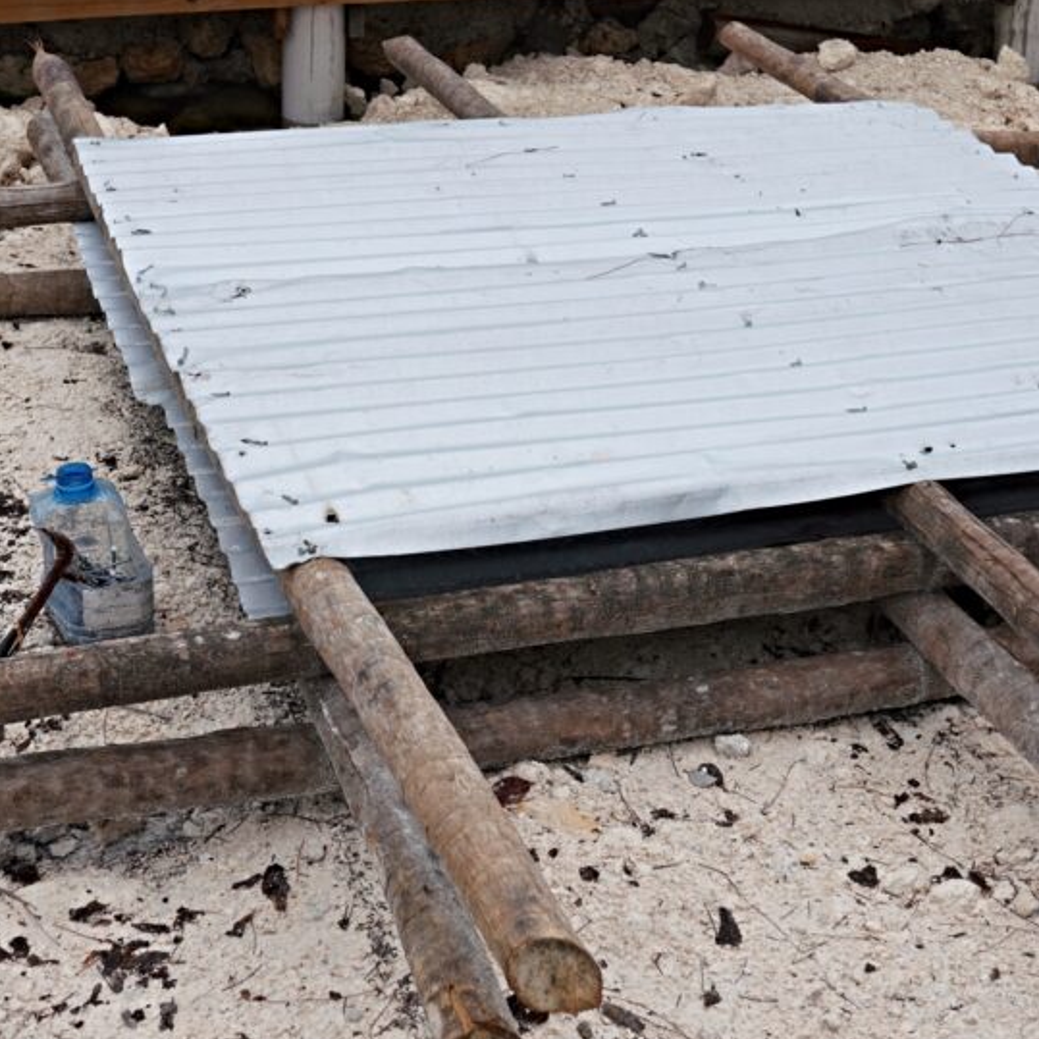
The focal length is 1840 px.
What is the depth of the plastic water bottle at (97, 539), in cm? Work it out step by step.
Edges: (76, 461), (104, 641)
True size ≈ 31.8 cm
Apparent size = √((104 − 76)² + (641 − 461)²) = 182 px
Distance from the camera = focal length × true size ÷ apparent size = 1840 × 31.8 ÷ 182 = 321.5 cm
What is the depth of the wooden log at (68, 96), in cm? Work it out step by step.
Edges: (42, 47), (91, 138)
True size ≈ 27.4 cm
Apparent size = √((91 − 42)² + (138 − 47)²) = 103 px
Distance from the camera = focal length × true size ÷ apparent size = 1840 × 27.4 ÷ 103 = 489.5 cm
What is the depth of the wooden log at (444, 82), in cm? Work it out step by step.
Edges: (385, 39), (486, 118)
True size ≈ 37.6 cm
Apparent size = √((486 − 385)² + (118 − 39)²) = 128 px
Distance from the camera = focal length × true size ÷ apparent size = 1840 × 37.6 ÷ 128 = 540.5 cm
